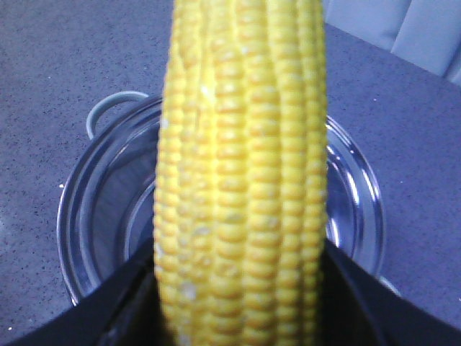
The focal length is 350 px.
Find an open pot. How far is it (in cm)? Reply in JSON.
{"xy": [94, 209], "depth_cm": 27.3}
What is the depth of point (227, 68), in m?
0.08
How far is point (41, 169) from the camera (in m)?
0.44
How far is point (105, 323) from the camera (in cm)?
6.8
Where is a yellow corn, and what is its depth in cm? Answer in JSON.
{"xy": [241, 166], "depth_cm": 8.1}
